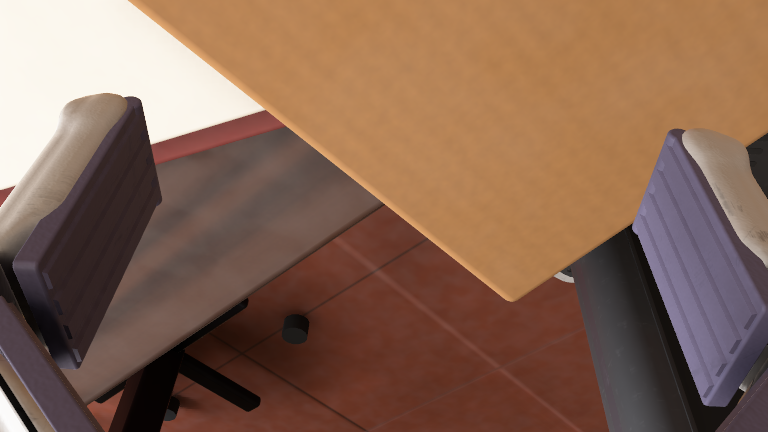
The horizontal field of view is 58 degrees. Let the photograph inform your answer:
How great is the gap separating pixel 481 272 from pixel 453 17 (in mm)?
124

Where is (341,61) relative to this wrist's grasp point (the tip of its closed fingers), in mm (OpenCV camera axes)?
(-18, -44, 110)

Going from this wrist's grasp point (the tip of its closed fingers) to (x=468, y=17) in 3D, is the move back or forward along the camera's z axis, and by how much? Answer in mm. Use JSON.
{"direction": "forward", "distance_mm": 104}

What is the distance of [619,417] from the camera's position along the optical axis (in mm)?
765

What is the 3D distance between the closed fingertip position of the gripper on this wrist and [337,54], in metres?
0.119

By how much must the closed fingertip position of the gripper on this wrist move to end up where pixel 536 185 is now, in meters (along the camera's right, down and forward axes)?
(0.060, -0.002, 0.153)

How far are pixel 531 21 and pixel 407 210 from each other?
0.299 feet

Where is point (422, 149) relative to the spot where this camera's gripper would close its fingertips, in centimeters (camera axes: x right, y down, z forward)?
(1.2, -1.5, 13.6)

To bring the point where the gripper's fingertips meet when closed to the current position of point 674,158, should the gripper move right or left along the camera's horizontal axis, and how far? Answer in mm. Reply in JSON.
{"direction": "right", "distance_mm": 48}

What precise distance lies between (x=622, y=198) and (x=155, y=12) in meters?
0.199

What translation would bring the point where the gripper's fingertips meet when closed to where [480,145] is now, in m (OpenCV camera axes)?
(0.035, -0.017, 0.138)

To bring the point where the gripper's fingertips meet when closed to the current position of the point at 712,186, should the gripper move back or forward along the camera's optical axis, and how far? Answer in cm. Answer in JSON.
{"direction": "back", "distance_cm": 2.1}

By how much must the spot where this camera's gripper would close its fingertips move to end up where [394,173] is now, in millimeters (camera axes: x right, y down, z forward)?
(1, -6, 142)

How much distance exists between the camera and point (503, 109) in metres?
0.265

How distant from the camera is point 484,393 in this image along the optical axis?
179.3 centimetres

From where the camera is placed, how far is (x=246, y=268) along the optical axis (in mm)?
428

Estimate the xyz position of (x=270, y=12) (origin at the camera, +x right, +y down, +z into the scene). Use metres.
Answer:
(-0.038, -0.068, 0.233)

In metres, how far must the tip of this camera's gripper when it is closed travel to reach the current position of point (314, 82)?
0.123

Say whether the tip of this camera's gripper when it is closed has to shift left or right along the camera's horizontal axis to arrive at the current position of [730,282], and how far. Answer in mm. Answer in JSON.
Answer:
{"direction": "right", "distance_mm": 48}

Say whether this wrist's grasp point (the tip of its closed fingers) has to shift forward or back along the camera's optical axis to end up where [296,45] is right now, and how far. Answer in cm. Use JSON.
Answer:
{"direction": "forward", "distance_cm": 10.5}
